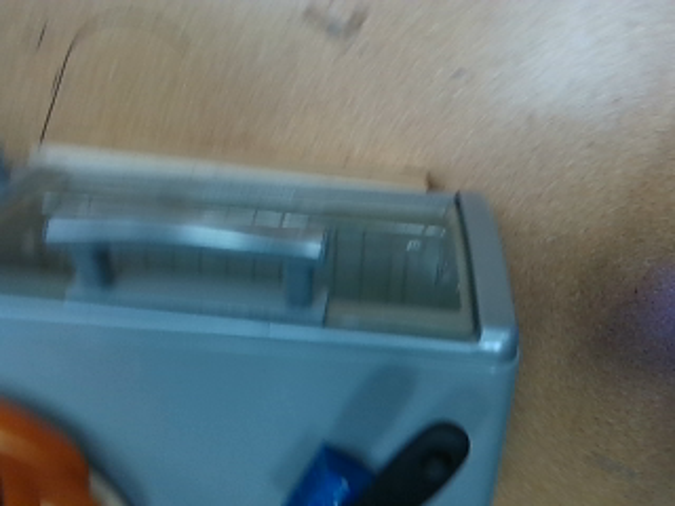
| estimated depth of the surface at <500, 403> | 32.4cm |
| measured depth of the surface at <515, 433> | 61.0cm |
| which farther the surface at <534, 218> or the surface at <247, 279> | the surface at <534, 218> |
| the surface at <534, 218> ↔ the surface at <602, 129> distance | 8.6cm |
| front-most of the surface at <264, 382>, the surface at <625, 386> | the surface at <264, 382> |
